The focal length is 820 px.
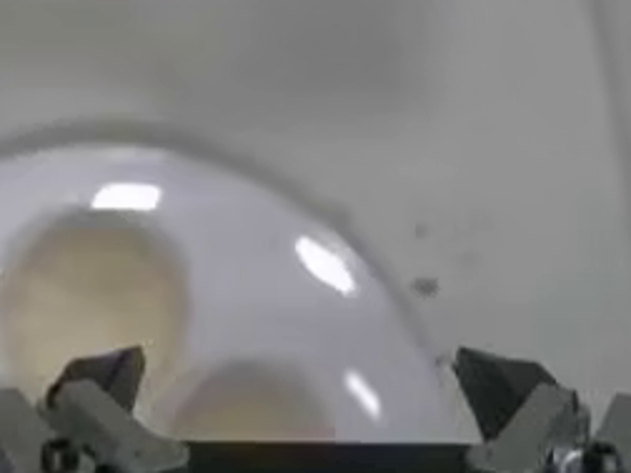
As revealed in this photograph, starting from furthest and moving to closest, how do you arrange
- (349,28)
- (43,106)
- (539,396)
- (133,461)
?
(349,28) → (43,106) → (539,396) → (133,461)

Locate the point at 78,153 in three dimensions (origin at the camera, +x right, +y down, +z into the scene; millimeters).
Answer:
(-104, -37, 353)

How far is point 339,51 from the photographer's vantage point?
41.4 cm

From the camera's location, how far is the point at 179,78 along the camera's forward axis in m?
0.383

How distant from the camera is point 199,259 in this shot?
37.2cm

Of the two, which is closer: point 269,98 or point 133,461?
point 133,461

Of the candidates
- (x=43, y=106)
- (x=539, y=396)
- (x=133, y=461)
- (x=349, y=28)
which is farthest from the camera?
(x=349, y=28)

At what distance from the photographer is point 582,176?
44.8 centimetres

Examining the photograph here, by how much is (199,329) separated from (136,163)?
0.079 metres

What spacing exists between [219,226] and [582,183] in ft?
0.661

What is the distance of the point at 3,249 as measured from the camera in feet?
1.128

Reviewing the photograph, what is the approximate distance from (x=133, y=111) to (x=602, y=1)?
0.910 ft

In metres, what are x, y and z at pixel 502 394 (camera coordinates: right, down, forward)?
(0.043, 0.037, 0.199)

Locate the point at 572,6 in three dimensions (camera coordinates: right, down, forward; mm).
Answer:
(144, -131, 463)

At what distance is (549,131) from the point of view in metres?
0.446

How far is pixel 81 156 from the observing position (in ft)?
1.164

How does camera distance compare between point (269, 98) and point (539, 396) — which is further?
point (269, 98)

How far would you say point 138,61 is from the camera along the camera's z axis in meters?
0.378

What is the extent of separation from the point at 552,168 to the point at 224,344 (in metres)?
0.200

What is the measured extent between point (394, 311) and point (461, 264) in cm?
4.8

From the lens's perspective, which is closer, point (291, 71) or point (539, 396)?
point (539, 396)

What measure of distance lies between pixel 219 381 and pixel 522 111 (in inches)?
8.46

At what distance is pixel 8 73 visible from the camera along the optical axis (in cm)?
35.9
